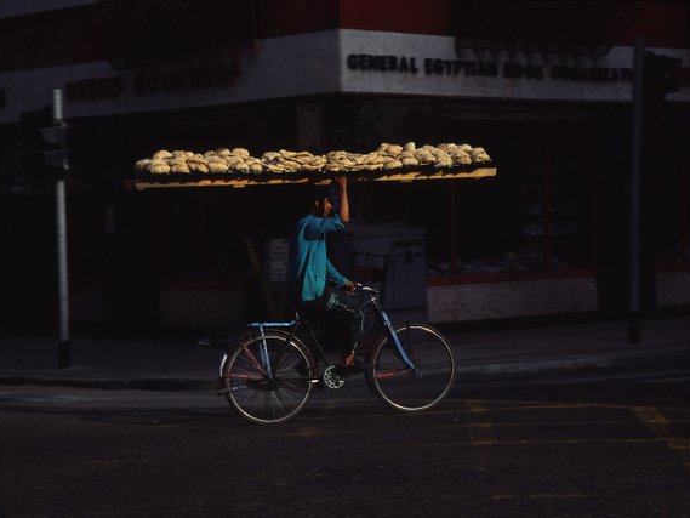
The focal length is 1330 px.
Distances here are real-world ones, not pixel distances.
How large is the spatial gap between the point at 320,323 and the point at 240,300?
738cm

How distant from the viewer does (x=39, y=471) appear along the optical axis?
8.17 m

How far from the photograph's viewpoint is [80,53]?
19201mm

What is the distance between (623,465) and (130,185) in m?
5.69

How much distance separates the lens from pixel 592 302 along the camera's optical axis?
1874 centimetres

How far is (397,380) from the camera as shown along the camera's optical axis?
1031 cm

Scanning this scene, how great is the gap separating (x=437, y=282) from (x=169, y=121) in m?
4.42

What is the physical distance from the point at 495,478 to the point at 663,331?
9663 millimetres

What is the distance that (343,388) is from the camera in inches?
497

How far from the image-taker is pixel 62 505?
711cm

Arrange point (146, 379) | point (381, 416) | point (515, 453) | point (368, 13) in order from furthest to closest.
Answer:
point (368, 13) > point (146, 379) > point (381, 416) > point (515, 453)

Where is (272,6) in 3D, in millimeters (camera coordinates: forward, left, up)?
(16718, 916, 3176)

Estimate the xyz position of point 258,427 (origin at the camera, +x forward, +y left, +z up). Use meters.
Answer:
(9.79, 0.63, -1.24)

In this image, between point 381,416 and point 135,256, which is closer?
point 381,416

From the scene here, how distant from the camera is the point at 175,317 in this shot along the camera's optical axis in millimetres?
18405

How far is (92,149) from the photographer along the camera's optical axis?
19.2 metres

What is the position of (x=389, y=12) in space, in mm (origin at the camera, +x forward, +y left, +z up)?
(16485, -557, 3057)

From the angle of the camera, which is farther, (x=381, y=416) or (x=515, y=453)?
(x=381, y=416)

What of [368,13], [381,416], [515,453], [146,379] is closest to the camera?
[515,453]

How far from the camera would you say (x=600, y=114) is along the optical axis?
18.8 metres

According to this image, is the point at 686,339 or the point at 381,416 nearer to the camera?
the point at 381,416

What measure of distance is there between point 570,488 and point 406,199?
1014cm

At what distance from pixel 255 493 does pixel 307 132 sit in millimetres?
9656
